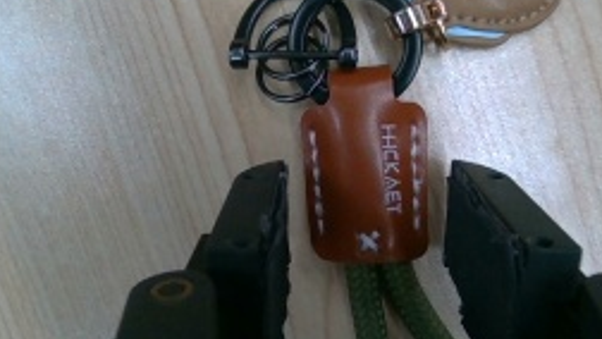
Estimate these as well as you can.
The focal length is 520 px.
Query: I want to know how far the spot at pixel (x=328, y=309) is from the camera. (in cm) Format: JSON
Result: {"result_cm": 11.8}
Query: How far apart, point to point, are the spot at pixel (x=581, y=230) and the spot at pixel (x=39, y=259) in cm? Format: JSON
Result: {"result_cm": 12.3}
Query: how far the spot at pixel (x=576, y=10) from the spot at pixel (x=359, y=79)
(in cm) Format: JSON
Result: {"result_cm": 5.2}
Query: What's the z-distance of the spot at pixel (x=359, y=79) from the camera in cm? Format: JSON
Result: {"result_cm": 10.2}
Query: Measure the straight-line distance from the spot at pixel (x=111, y=297) to the spot at pixel (x=192, y=87). (in cm) Format: JSON
Result: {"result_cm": 5.2}
Query: what depth is the spot at pixel (x=192, y=87) at
(in cm) Format: JSON
Result: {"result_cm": 11.6}
Query: What's the depth to the spot at pixel (x=111, y=297) in cm? Format: JSON
Result: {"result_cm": 12.1}
Query: Give the depth of the spot at pixel (x=576, y=10) relative to the camera. (in cm) Format: JSON
Result: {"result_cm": 11.0}
